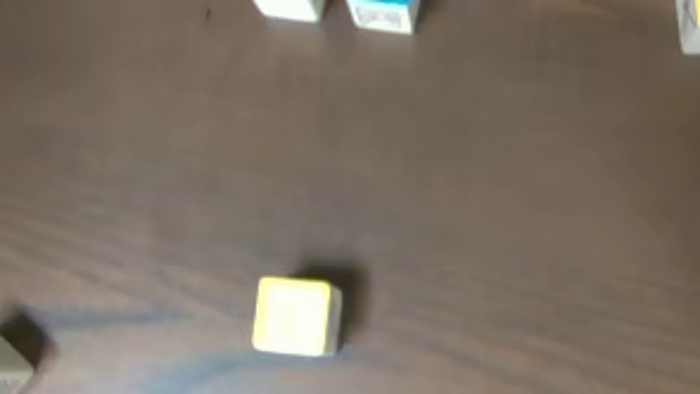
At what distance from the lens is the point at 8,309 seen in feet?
1.231

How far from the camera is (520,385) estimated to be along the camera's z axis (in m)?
0.327

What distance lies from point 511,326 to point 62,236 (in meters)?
0.215

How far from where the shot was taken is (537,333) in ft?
1.085

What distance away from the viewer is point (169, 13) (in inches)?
15.60

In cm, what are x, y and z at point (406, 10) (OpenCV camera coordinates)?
(2.6, -8.3, 34.9)

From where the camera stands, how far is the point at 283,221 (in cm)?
36.2

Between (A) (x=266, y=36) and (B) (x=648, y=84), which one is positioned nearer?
(B) (x=648, y=84)

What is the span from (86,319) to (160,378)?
0.150 ft

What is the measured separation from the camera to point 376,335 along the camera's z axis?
343 mm

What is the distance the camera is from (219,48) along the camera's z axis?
15.24 inches

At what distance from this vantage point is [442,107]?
1.185 feet

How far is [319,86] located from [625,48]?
0.145 meters

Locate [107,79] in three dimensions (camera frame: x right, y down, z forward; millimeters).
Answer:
(-118, -57, 394)

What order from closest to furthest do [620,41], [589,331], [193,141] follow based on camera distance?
[589,331], [620,41], [193,141]

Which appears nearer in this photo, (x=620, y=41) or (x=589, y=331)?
(x=589, y=331)

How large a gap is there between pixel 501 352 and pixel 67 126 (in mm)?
236

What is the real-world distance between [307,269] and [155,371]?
3.27 inches

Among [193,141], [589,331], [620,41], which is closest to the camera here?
[589,331]

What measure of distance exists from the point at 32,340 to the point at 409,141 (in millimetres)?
199

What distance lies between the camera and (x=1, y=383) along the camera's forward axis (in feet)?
1.139

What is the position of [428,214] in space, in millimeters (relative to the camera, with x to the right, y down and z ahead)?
(37, 8, 351)

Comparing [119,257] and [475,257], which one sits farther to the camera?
[119,257]
